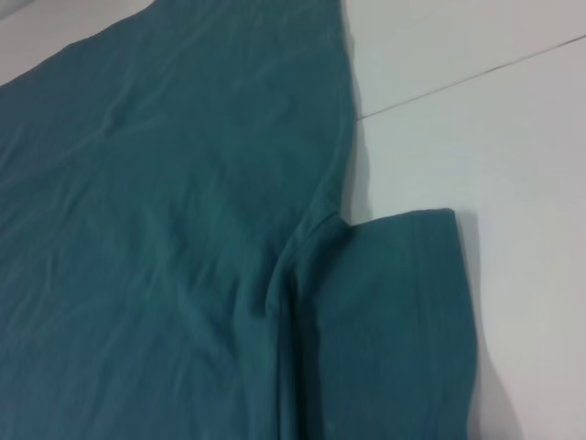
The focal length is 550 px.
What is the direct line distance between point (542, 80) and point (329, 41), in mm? I get 181 mm.
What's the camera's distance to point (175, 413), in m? Around 0.286 m.
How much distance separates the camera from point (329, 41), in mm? About 445 mm.
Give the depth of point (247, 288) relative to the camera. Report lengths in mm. Point (247, 288) sits about 316 mm away.
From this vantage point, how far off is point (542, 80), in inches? About 12.6 in from the camera.
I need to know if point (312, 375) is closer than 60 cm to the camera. yep
